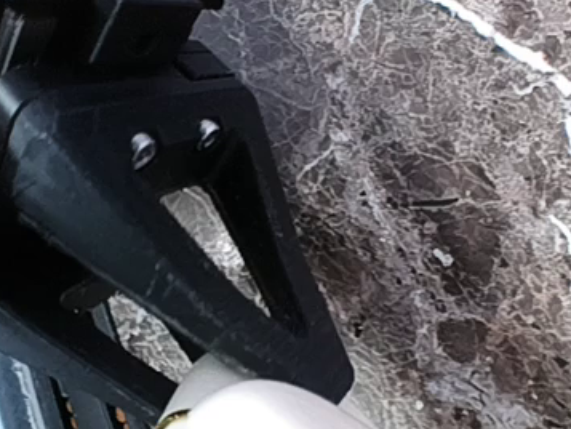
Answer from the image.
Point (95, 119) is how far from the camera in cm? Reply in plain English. It's about 9.2cm away.
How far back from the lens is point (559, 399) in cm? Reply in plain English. That's 15.9cm.
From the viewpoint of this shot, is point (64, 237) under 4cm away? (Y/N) N
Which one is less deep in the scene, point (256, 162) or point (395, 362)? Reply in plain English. It looks like point (256, 162) is nearer.
